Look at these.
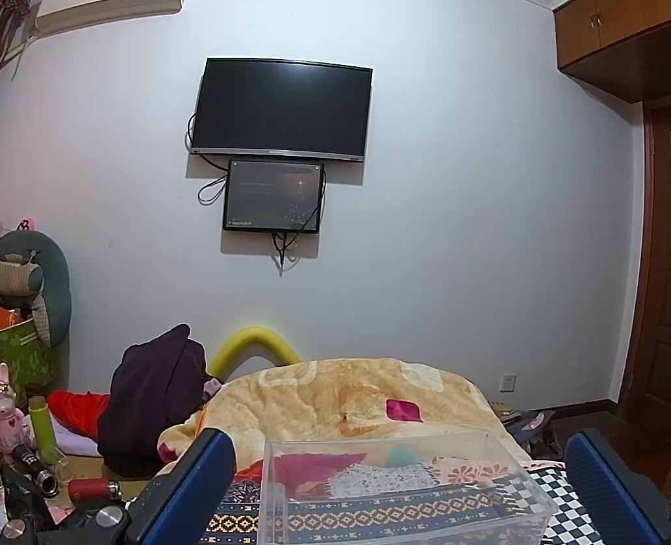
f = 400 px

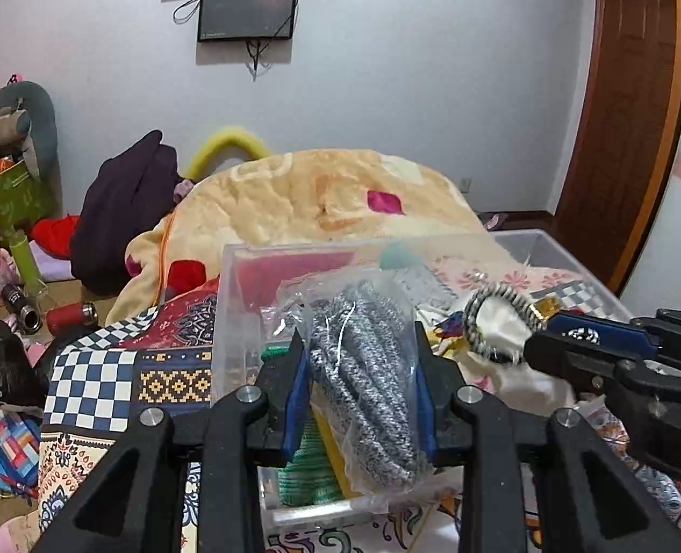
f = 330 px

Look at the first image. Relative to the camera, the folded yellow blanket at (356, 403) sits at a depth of 90 cm.
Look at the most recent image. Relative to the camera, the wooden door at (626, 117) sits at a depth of 125 cm.
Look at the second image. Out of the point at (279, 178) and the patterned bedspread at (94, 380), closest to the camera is the patterned bedspread at (94, 380).
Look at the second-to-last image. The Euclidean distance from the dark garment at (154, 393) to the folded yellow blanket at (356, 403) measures 49 cm.
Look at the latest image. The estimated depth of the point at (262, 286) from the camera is 22 cm.
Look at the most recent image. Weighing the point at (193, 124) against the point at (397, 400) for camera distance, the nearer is the point at (397, 400).
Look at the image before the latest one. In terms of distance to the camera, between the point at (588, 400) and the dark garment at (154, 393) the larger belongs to the point at (588, 400).
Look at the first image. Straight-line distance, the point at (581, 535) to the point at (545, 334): 187 cm.
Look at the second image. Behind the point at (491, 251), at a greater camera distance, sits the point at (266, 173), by 47 cm.
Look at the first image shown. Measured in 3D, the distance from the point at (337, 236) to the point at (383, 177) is 33 cm.
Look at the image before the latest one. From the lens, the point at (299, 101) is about 159 cm away.
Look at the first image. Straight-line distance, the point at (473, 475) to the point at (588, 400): 223 cm.
